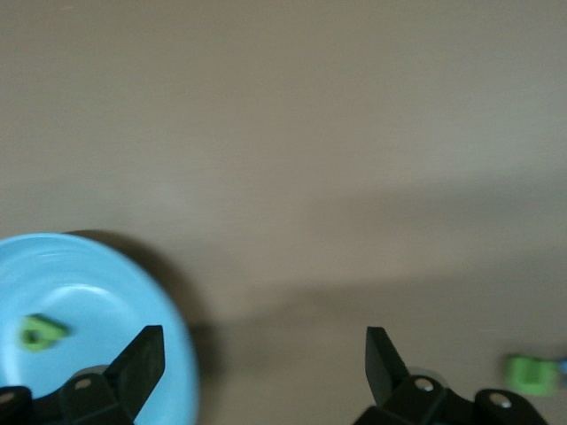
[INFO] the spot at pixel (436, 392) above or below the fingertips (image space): below
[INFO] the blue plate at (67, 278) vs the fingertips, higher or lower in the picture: higher
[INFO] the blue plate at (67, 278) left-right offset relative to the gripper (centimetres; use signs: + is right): -14.9
